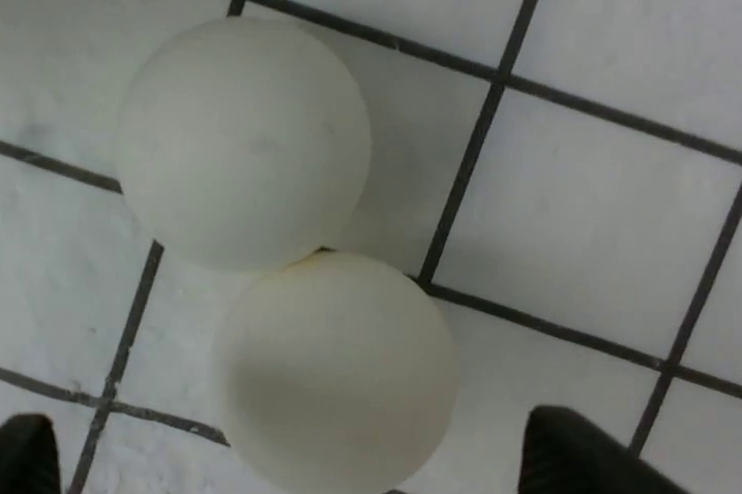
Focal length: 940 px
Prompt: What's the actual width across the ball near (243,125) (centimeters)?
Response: 4.1 cm

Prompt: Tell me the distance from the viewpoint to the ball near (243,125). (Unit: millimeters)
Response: 145 mm

